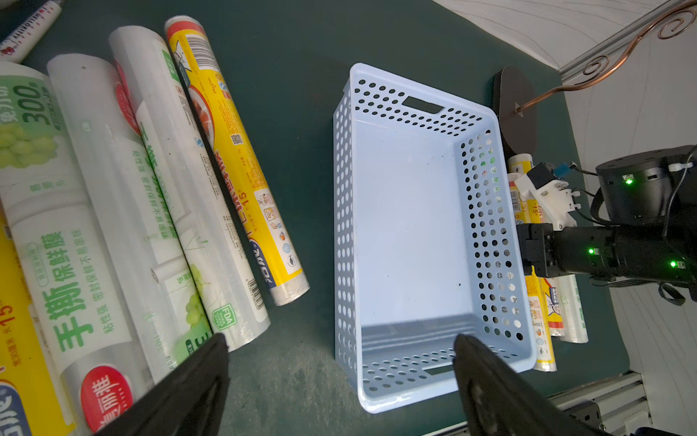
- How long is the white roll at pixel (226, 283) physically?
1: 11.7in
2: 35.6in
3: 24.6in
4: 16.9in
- 1
